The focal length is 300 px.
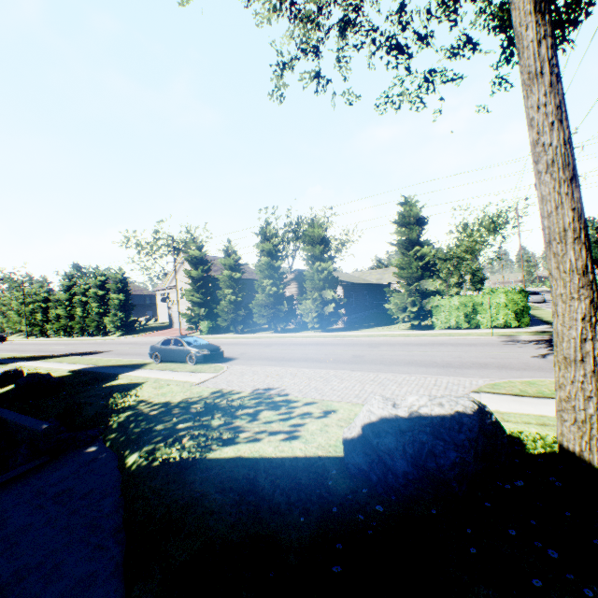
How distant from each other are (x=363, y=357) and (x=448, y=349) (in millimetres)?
4369

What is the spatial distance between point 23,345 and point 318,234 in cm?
4952

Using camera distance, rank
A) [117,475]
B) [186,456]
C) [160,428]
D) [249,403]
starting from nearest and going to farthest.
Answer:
[186,456] < [117,475] < [160,428] < [249,403]

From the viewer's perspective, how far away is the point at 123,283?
151 feet

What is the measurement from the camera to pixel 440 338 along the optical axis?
19047mm

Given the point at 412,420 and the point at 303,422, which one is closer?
the point at 412,420

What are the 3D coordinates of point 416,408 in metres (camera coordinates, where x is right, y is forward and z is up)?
(2.19, 5.57, -2.05)

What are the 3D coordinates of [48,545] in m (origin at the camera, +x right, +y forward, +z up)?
(-4.51, 5.38, -4.43)

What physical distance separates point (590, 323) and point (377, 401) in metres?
3.84

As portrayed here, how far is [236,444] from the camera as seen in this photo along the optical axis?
7.03 m

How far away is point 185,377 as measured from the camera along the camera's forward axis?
13906 millimetres

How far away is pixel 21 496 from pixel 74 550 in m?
3.04

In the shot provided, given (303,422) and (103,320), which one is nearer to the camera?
(303,422)

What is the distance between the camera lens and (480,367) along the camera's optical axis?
38.0ft

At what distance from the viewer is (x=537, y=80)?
17.1ft

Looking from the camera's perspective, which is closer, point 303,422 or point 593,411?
point 593,411

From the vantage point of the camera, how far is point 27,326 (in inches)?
2347

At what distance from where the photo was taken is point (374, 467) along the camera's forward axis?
5.21 metres

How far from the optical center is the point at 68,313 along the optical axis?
177ft

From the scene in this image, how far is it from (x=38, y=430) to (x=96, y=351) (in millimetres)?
23641

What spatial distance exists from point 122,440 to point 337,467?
6.38 m

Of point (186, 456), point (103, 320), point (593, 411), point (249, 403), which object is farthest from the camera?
point (103, 320)

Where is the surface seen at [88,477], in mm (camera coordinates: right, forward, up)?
(-5101, 7238, -4332)
